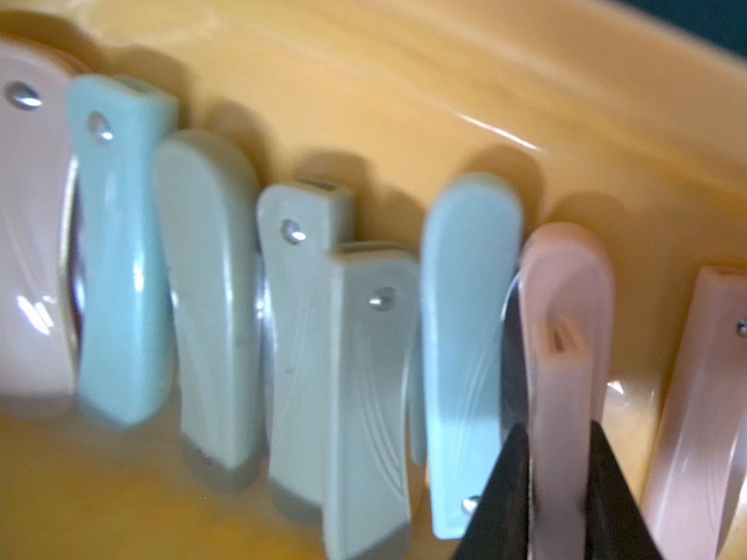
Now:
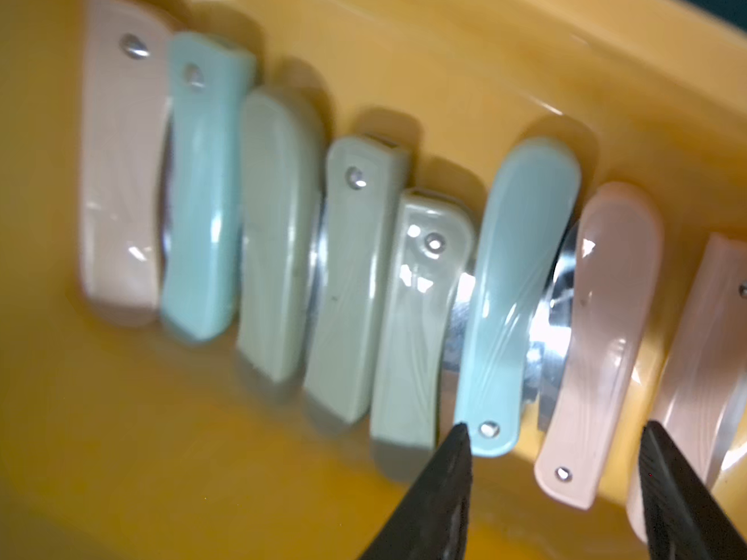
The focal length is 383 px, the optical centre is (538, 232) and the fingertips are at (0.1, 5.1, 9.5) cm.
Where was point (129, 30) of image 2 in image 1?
[17, 77]
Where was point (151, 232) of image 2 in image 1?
[61, 307]
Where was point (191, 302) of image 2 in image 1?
[114, 384]
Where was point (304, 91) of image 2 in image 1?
[234, 136]
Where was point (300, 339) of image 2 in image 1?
[255, 417]
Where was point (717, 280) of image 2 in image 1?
[710, 319]
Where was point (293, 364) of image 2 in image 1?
[249, 446]
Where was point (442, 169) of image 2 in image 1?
[400, 206]
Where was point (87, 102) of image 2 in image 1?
out of view
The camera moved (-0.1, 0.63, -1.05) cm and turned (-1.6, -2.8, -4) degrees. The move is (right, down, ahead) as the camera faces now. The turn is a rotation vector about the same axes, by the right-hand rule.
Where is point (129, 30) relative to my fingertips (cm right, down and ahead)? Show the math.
Match in image 1: (17, 77)
Lens distortion: small
Without the rotation = (17, 77) rotated by (1.6, 2.8, 4) degrees = (73, 41)
Disparity in x = 73 - 129 = -56 px
Pixels from centre = 73 - 538 = -465 px
Depth = (focal length · move right - pixels from centre · move ahead) / disparity = (383 · (-0.1) - (-465) · (-1.05)) / (-56) = (-38.3 - 488.25) / (-56) = -526.55 / (-56) = 9.4 cm
Right of the camera ≈ -10.1 cm
Down from the camera ≈ -4.6 cm
From the fingertips = (right, down, depth) - fingertips = (-10.1, -4.6, 9.4) - (0.1, 5.1, 9.5) = (-10.2, -9.7, -0.1) cm
Is that point where the fingertips would close? no
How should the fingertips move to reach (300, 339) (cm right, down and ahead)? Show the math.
Match in image 1: (255, 417)
Lens distortion: small, but non-square pixels can throw off triangulation
Depth by eye ≈ 12.3 cm
Right of the camera ≈ -7.7 cm
Down from the camera ≈ 3.2 cm
From the fingertips = (right, down, depth) - fingertips = (-7.7, 3.2, 12.3) - (0.1, 5.1, 9.5) = (-7.8, -1.9, 2.8) cm
Is that point where the fingertips would close? no
